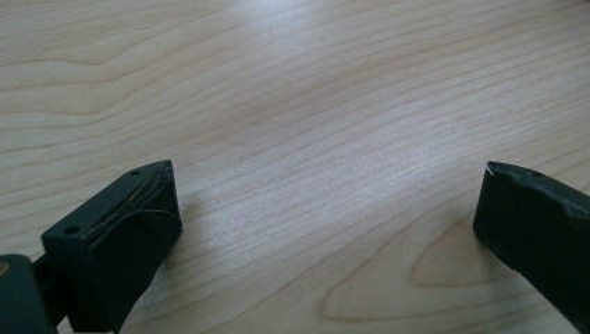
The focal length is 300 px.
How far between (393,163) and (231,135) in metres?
0.058

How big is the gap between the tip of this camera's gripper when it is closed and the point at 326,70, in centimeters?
4.2

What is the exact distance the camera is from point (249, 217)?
0.319ft

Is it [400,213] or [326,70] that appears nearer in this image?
[400,213]

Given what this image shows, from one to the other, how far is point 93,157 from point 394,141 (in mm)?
107

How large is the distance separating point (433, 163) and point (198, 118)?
86mm

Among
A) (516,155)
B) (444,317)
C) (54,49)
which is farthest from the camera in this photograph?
(54,49)

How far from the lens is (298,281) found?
0.089 meters

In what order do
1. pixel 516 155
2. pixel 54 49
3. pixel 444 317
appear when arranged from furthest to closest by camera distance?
pixel 54 49
pixel 516 155
pixel 444 317

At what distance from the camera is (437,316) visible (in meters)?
0.085

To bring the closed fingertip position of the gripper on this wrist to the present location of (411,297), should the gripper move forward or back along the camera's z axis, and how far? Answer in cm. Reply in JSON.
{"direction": "back", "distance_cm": 2.4}

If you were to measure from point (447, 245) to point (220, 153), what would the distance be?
80 mm

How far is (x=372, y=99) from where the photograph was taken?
0.116 metres

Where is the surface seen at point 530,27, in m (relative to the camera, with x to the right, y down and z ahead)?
(0.103, -0.061, 0.131)

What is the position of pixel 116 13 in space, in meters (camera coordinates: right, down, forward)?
(-0.081, -0.070, 0.135)

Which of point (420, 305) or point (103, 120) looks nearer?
point (420, 305)

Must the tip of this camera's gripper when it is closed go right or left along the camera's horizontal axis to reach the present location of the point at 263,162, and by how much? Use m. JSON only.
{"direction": "left", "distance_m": 0.021}

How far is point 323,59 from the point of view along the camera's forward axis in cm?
12.4

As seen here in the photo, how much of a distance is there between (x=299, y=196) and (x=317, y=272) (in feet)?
0.080

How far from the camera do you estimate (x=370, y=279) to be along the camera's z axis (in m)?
0.090

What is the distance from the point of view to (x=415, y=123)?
0.111 meters

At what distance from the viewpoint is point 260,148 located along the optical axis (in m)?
0.107

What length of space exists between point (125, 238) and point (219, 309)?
0.038 meters

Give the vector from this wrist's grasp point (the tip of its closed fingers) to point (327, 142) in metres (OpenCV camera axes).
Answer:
(0.002, -0.011, -0.003)

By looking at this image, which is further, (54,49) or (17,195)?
(54,49)

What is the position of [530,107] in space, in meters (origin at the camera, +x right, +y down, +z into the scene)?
(0.090, -0.023, 0.114)

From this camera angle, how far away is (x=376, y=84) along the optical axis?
0.119 meters
